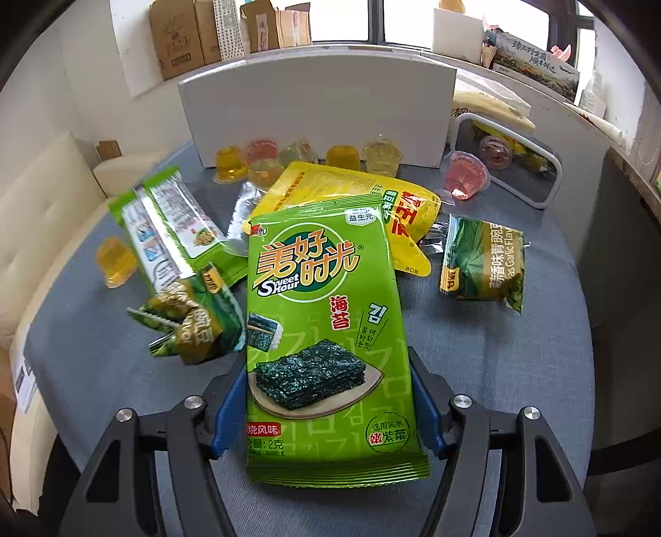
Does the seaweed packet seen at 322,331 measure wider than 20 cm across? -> nope
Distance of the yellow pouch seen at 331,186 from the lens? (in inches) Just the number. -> 7.0
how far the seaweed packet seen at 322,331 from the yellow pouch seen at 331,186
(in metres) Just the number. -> 0.117
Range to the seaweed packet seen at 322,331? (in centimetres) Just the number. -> 10.5
